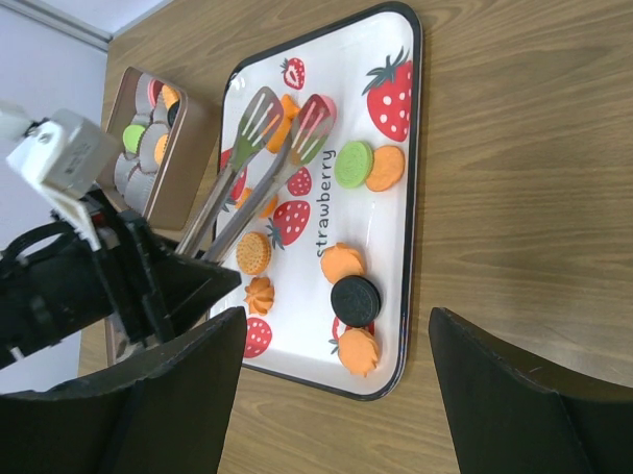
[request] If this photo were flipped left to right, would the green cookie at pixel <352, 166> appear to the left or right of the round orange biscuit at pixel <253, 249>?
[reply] left
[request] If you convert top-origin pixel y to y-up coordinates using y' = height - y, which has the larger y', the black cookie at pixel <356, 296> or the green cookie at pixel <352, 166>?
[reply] the green cookie
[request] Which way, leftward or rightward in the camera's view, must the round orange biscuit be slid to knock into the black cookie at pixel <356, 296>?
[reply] rightward
